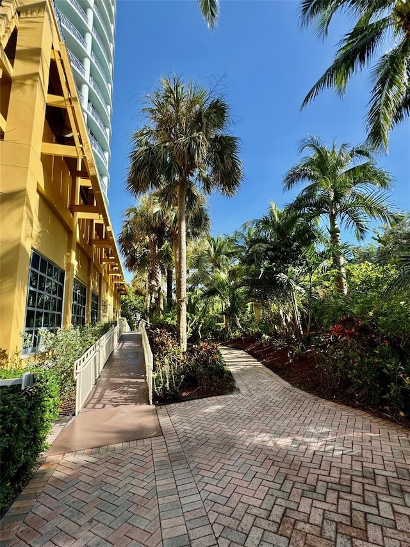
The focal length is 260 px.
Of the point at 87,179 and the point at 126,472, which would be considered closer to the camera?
the point at 126,472

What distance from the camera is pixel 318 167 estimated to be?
10.6 metres

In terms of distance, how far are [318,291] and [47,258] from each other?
9.18 m

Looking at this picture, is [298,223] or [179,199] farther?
[298,223]

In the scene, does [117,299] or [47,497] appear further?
[117,299]

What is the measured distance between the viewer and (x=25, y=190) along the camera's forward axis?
532 cm

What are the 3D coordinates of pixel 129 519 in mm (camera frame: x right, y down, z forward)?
(-708, 2308, 2449)

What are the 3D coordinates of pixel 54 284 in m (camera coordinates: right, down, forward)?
(-4.65, 0.34, 8.06)

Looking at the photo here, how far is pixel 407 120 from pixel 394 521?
462 inches

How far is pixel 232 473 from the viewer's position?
3.12 meters

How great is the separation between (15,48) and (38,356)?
7.48 m

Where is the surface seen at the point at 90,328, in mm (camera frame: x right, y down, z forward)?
(-4494, 2140, 10234)

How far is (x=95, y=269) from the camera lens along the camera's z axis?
1495cm

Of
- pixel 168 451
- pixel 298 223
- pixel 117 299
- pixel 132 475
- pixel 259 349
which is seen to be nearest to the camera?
pixel 132 475

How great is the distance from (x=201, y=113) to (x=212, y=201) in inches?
139

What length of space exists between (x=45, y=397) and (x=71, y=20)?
3821cm

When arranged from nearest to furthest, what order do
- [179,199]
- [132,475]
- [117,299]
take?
[132,475] < [179,199] < [117,299]

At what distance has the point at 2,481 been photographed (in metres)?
2.43

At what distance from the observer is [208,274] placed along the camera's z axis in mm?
19094

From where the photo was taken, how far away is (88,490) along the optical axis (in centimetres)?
287

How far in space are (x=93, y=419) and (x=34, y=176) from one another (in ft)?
17.1

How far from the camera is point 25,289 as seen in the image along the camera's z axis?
544 cm

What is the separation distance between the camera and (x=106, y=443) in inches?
158
